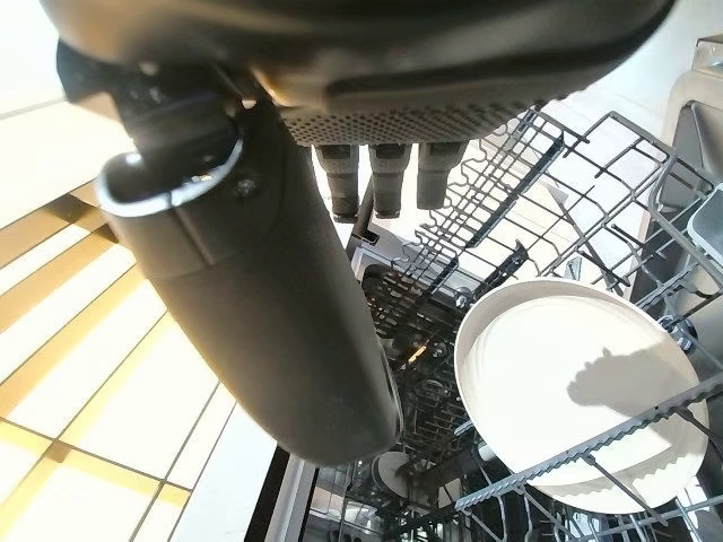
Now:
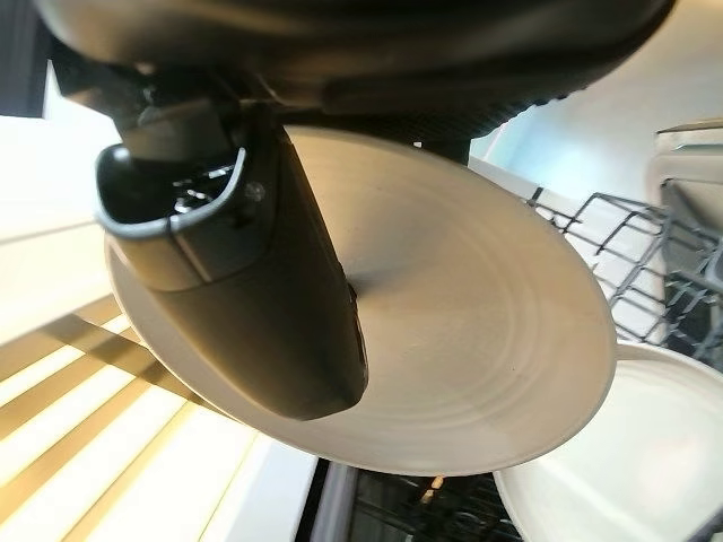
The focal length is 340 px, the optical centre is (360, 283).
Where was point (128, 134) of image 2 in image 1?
on the gripper
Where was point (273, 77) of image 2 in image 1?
on the gripper
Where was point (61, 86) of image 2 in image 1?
on the gripper
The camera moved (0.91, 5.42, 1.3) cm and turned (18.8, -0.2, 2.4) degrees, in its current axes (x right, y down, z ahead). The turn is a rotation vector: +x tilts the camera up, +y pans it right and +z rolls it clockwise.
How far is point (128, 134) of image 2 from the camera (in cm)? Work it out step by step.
In image 1: it moves with the camera, so can't triangulate
Estimated depth ~ 5.5 cm
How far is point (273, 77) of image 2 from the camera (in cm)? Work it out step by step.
In image 1: it moves with the camera, so can't triangulate
Estimated depth ~ 5.1 cm
